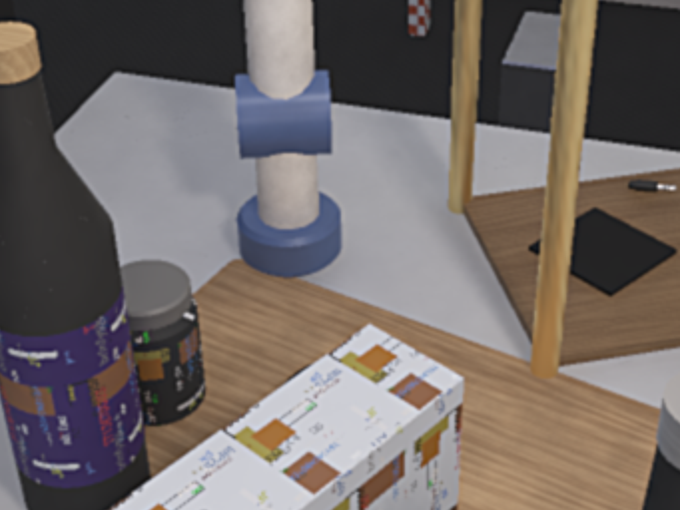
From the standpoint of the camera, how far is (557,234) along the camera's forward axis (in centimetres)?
75.7

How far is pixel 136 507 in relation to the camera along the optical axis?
53.6 centimetres

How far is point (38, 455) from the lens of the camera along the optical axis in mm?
690

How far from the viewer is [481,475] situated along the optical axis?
0.76m

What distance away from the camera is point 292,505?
535 mm

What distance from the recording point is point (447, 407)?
59.8cm

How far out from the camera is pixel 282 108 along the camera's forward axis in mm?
849

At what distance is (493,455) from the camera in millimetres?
771

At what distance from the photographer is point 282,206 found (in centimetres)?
89.8
